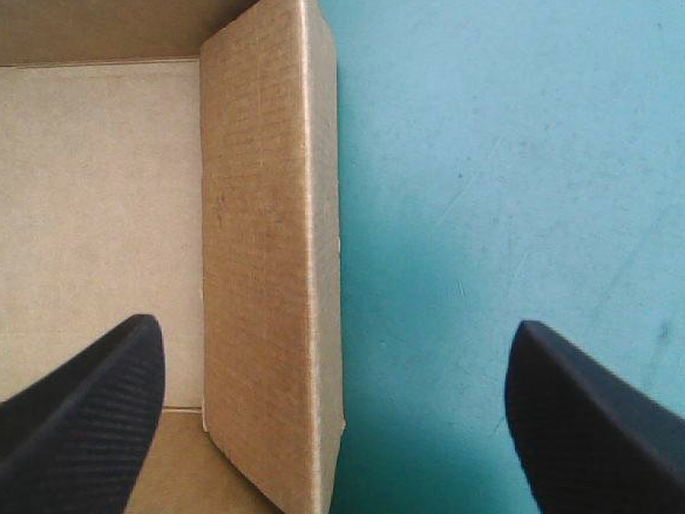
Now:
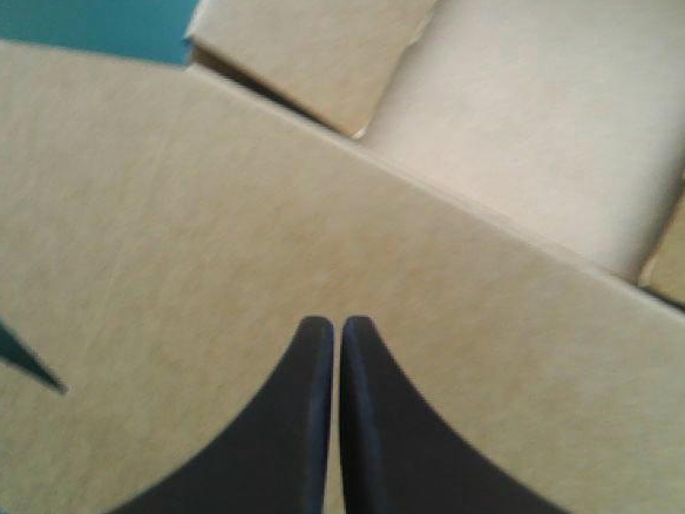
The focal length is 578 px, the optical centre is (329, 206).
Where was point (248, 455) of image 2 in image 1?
on the gripper
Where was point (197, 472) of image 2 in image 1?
on the gripper
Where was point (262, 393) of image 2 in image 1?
on the gripper
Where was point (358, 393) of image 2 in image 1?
on the gripper
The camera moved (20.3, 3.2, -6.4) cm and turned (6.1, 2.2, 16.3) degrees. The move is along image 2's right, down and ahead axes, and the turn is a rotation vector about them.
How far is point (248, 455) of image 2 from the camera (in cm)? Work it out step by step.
Match in image 1: it moves with the camera, so can't triangulate
Depth by eye ≈ 7.1 cm
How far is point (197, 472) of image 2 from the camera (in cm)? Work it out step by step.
Match in image 1: it moves with the camera, so can't triangulate
Depth by eye ≈ 6.7 cm
